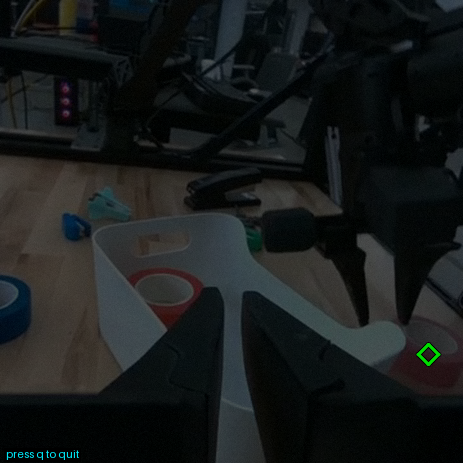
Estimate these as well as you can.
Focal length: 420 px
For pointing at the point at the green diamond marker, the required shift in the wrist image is down.
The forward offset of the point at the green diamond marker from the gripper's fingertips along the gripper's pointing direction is 17.0 centimeters.
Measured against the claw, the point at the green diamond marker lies right.
